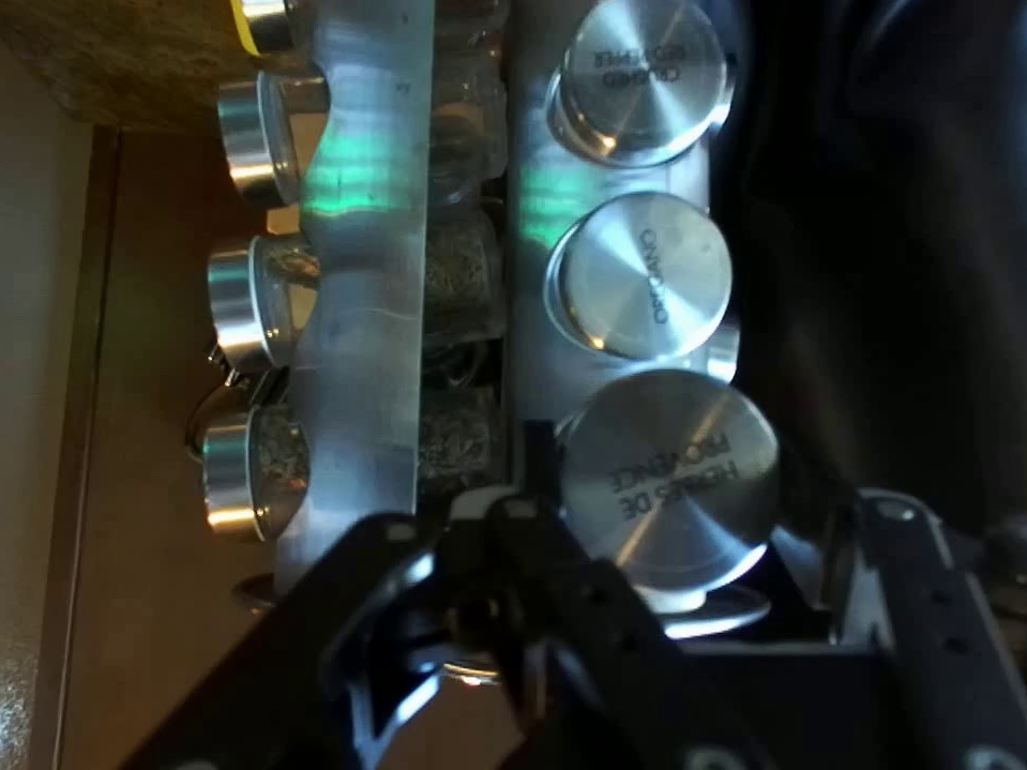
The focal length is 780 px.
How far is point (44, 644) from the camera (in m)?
0.626
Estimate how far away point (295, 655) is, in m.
0.091
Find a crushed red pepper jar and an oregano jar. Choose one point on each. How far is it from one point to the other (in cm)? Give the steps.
Crushed red pepper jar: pixel (647, 68), depth ≈ 22.0 cm
Oregano jar: pixel (647, 275), depth ≈ 20.6 cm
Difference across the image ≈ 6.0 cm
Depth difference = 22.0 - 20.6 = 1.4 cm
Straight-line distance = √(difference across the image² + depth difference²) = √(6.0² + 1.4²) = 6.2 cm
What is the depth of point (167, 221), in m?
0.667
